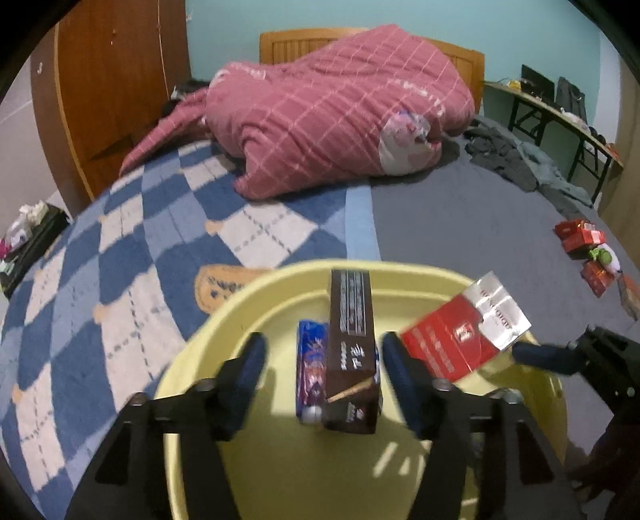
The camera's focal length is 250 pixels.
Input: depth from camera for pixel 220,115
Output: 387 mm
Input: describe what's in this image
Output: A bedroom seen past black gripper fingers, with a yellow tub holding a few small packages in front of a bed that has a blue argyle-patterned cover and a bunched-up pink quilt.
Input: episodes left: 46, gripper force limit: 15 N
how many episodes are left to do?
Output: 46 episodes
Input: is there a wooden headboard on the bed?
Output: yes, there is
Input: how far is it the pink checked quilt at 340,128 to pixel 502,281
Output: 303 mm
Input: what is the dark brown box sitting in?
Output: the yellow tub
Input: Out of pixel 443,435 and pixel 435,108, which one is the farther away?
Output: Pixel 435,108
